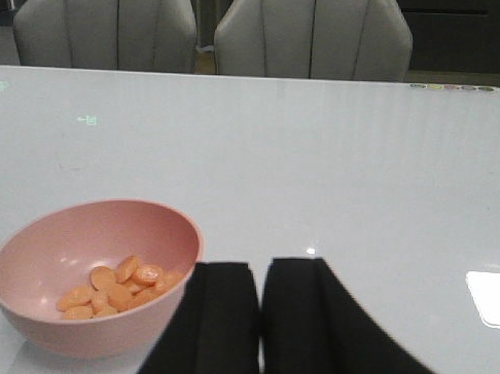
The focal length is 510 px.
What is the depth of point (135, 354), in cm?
32.9
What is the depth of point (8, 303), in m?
0.316
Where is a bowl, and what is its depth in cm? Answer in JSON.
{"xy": [48, 258], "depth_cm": 36.9}
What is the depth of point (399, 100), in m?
0.793
